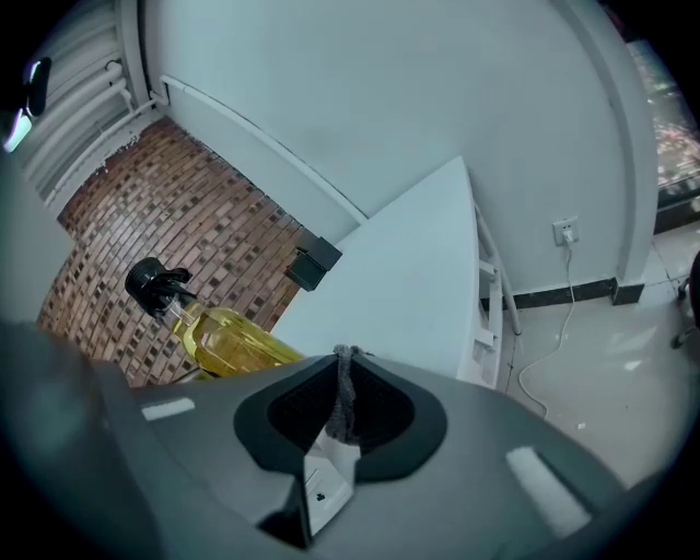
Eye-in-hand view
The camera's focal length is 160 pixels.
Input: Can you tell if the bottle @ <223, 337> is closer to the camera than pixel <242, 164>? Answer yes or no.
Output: Yes
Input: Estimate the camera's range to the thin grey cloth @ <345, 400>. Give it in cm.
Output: 10 centimeters.
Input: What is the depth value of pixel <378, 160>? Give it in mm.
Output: Its depth is about 432 millimeters.
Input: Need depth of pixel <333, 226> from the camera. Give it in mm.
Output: Looks like 798 millimeters.
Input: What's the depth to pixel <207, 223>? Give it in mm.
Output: Estimated at 665 millimeters.
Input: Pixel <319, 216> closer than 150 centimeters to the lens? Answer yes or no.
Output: Yes
